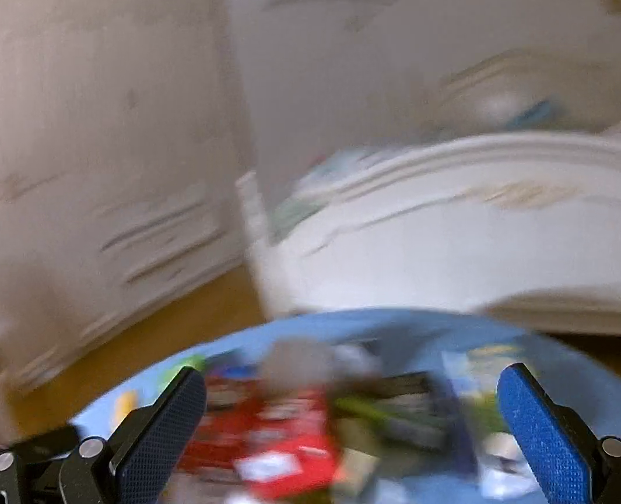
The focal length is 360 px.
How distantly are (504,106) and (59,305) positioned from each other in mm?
3349

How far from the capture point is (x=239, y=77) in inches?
106.25

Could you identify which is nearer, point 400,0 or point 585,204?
point 585,204

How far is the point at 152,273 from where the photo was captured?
2.19 m

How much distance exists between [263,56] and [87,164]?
1672 millimetres

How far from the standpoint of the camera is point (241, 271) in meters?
2.58

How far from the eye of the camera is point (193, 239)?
2.45 meters

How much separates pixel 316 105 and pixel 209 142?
951 millimetres

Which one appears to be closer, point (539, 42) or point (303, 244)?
point (303, 244)

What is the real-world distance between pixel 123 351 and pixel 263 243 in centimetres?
108.8

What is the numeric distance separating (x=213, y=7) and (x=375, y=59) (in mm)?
1482

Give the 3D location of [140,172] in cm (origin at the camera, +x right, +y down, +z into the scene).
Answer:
(-110.2, -51.9, 210.8)

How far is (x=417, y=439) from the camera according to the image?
223mm

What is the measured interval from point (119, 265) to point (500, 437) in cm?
224.3

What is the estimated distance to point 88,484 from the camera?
0.175ft

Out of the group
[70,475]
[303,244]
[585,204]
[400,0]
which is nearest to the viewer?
[70,475]

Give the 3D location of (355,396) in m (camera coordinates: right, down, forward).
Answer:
(0.035, 0.116, 0.273)

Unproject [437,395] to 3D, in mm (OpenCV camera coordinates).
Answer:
(102, 117, 263)

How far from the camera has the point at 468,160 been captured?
849mm

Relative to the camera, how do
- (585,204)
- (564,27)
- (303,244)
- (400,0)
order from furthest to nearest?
1. (400,0)
2. (564,27)
3. (303,244)
4. (585,204)

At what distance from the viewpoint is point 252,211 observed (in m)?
1.35

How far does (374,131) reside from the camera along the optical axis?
2.99 meters
